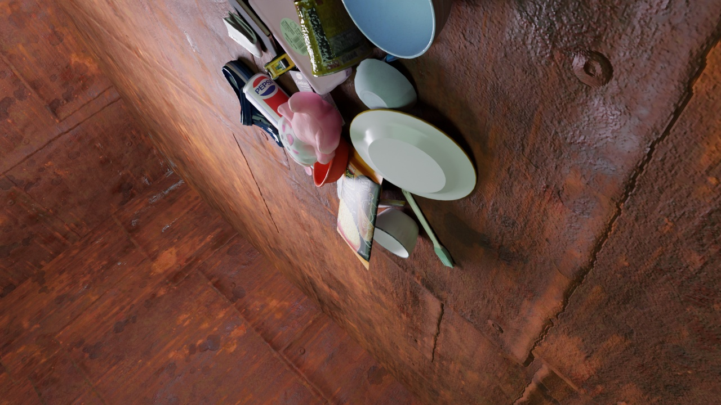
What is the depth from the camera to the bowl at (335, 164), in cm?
108.4
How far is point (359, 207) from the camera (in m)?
1.063
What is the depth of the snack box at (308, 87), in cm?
100.4
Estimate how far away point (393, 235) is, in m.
1.091
